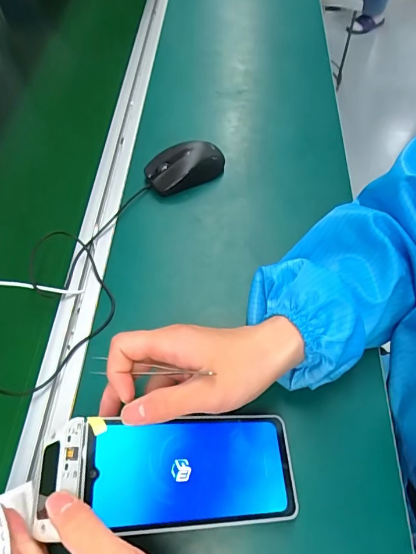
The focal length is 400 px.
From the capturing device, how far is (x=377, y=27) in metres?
2.015

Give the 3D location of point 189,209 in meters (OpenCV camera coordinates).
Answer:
(-0.024, -0.085, 0.500)

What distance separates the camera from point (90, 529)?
25.0 centimetres

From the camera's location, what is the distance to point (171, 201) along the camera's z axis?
1.667 feet

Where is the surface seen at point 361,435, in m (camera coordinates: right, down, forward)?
(0.143, 0.149, 0.374)

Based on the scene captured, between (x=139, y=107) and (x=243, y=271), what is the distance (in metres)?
0.374

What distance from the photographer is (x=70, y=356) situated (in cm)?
40.1

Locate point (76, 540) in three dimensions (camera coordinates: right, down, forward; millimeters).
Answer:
(-80, 161, 243)

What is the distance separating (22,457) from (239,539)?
20.1cm

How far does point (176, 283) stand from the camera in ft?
1.451

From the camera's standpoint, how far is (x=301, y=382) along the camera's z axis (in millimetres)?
349

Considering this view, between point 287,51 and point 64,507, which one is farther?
point 287,51

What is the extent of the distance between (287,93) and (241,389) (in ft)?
1.650

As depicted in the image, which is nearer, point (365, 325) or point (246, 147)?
point (365, 325)

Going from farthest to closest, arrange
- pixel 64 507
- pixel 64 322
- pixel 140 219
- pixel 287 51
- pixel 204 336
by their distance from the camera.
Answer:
pixel 287 51 > pixel 140 219 > pixel 64 322 > pixel 204 336 > pixel 64 507

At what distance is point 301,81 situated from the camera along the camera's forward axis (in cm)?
61.6

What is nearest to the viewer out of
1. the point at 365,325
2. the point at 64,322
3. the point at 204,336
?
the point at 204,336

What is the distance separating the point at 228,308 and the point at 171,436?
0.151 m

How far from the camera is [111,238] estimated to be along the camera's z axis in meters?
0.483

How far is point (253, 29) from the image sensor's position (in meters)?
0.747

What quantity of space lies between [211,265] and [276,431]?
19.4 cm

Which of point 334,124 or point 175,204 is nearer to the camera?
point 175,204

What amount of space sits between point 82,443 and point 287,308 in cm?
19.4
